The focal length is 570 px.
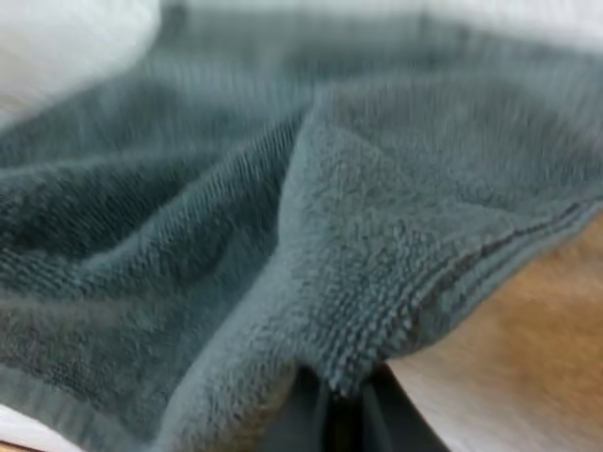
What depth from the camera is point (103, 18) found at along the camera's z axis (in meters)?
0.34

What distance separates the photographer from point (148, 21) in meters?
0.33

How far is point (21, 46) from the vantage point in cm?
35.1

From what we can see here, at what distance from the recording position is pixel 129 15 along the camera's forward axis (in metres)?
0.33

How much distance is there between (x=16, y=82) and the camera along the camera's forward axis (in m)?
0.35

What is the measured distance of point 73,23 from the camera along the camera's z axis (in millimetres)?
342

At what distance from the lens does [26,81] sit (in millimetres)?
348

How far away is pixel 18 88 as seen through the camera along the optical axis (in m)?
0.35

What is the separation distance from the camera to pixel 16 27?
353 millimetres

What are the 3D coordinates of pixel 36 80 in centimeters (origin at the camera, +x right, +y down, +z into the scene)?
(-16.3, -9.3, 34.6)
